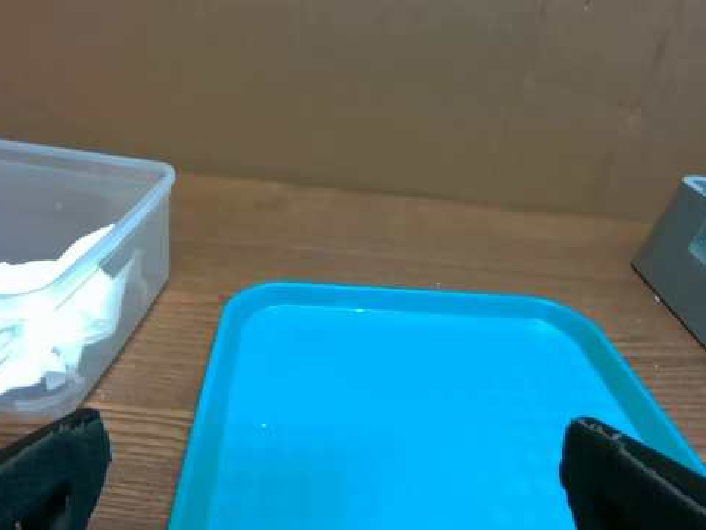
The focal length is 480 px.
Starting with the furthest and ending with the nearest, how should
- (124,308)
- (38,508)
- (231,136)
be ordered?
(231,136)
(124,308)
(38,508)

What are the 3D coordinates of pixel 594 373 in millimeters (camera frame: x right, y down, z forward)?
(186, 83, 371)

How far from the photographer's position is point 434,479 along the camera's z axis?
0.275 m

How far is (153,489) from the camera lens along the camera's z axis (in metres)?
0.250

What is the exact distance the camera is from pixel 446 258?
49.8 cm

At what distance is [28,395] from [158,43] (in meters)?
0.415

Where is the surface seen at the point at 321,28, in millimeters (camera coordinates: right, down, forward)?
(-35, -259, 522)

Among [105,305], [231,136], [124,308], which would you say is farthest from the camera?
[231,136]

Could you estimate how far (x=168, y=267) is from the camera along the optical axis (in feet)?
1.299

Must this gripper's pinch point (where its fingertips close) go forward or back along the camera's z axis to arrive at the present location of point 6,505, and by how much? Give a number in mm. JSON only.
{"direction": "back", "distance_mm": 30}

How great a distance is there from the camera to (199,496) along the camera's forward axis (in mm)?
242

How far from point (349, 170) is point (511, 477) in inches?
16.54

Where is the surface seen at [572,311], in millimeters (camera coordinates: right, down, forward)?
(186, 39, 410)

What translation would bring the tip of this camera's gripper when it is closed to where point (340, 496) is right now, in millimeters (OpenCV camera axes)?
(-3, 92, 163)

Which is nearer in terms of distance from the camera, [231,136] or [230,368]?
[230,368]

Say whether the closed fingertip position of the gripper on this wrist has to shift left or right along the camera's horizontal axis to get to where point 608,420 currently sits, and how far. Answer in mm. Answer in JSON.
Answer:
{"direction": "right", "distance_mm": 179}

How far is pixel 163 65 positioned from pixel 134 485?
46.3 cm

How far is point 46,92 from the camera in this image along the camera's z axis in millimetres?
554

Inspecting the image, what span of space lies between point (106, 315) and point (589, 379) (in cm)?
34.7

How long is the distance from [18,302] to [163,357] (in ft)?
0.368

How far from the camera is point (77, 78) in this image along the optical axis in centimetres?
54.6

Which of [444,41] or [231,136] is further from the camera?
[231,136]

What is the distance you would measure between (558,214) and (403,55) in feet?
0.937

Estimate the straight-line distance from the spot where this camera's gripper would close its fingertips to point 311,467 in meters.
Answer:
0.195

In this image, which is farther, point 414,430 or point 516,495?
point 414,430

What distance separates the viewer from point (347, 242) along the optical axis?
19.80 inches

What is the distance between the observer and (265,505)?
24.8 centimetres
